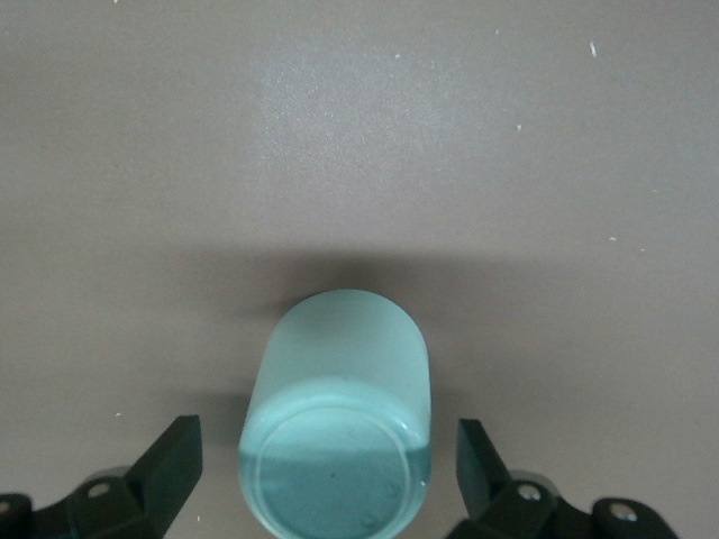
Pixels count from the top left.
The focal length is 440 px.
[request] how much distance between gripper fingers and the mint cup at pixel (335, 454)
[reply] 0.048 meters from the fingertips.
